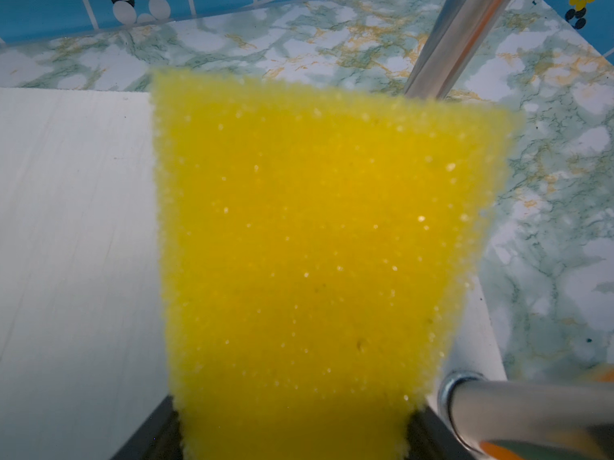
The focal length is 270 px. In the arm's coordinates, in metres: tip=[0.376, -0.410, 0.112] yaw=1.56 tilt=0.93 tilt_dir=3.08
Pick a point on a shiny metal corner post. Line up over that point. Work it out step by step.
Shiny metal corner post: at (466, 19)
Spot straight below the gripper: (279, 375)
Offset right in the picture: about 0.079 m
Offset up in the picture: about 0.136 m
Picture right, in the arm's axes = (cos(yaw), sin(yaw)) = (cos(1.56), sin(1.56)) = (0.011, 1.000)
Picture up, in the arm's axes = (-sin(yaw), cos(yaw)) = (-1.000, 0.011)
Move = offset right * picture right + offset up * picture up = 0.079 * (0.011, 1.000) + 0.136 * (-1.000, 0.011) = (-0.135, 0.080) m
New position = tip + move = (0.376, -0.410) + (-0.135, 0.080) = (0.241, -0.330) m
Distance to move = sqrt((-0.135)^2 + 0.080^2) = 0.157 m
Already lined up (within 0.02 m)? 0.157 >= 0.02, so no
